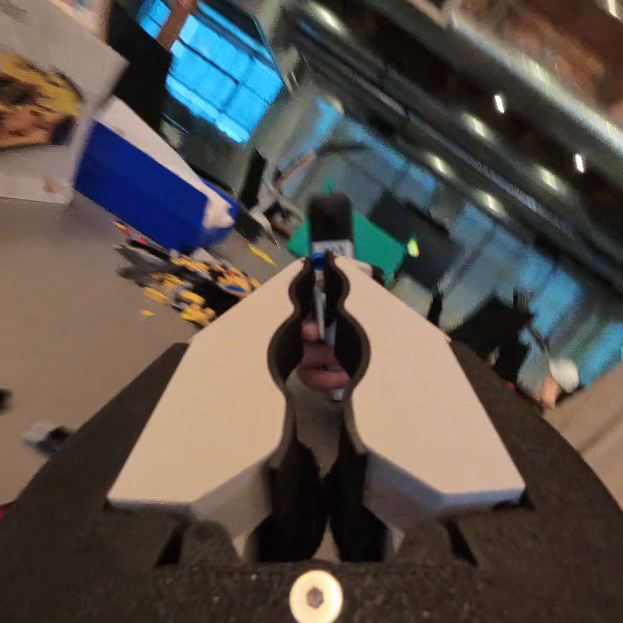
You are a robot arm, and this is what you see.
> Give the depth of the blue bin at [145, 187] relative to the camera.
A: 0.332 metres
B: 1.171 metres
C: 2.199 metres
D: 0.624 metres
D
> Give the depth of the spot at [259, 511] relative to the camera.
A: 0.152 metres
B: 0.073 metres
B
> Give the depth of the spot at [109, 316] relative to the camera.
A: 0.371 metres
B: 0.791 metres
A
> Give the depth of the spot at [86, 47] relative to the camera.
A: 0.185 metres
B: 0.454 metres
C: 0.290 metres
B
> Give the depth of the spot at [63, 369] relative to the camera.
A: 0.277 metres
B: 0.137 metres
A
